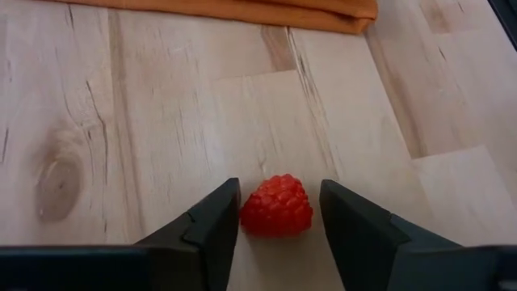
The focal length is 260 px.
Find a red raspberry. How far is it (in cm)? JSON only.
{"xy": [276, 207], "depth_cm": 9.9}
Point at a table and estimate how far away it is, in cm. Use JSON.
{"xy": [162, 121], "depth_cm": 11.6}
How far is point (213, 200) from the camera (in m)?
0.08
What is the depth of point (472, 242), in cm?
11.7
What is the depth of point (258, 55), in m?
0.13
